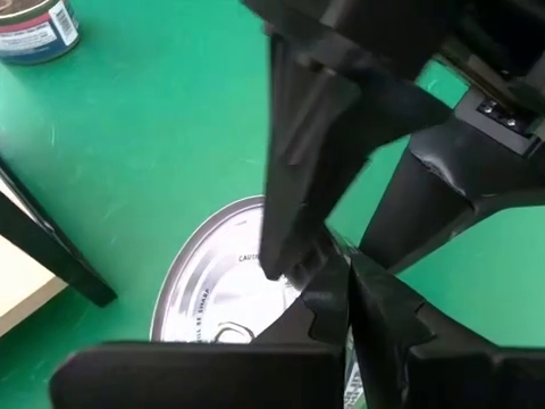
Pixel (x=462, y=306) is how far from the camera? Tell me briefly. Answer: Looking through the camera, pixel (x=462, y=306) is about 20.6 cm away.
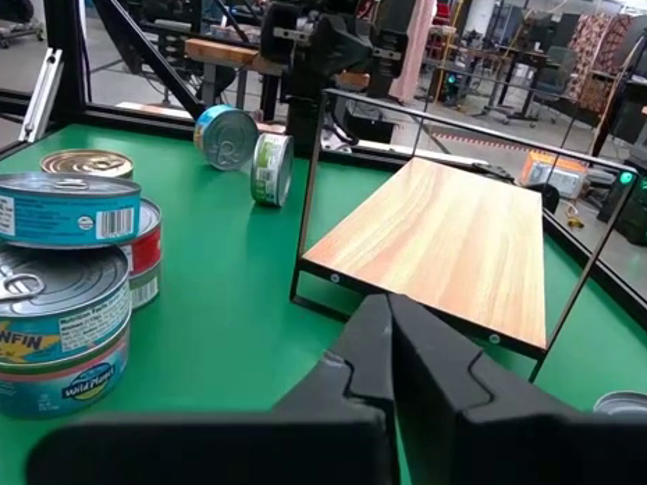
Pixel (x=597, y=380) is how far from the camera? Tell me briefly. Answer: Looking through the camera, pixel (x=597, y=380) is about 36.1 cm away.
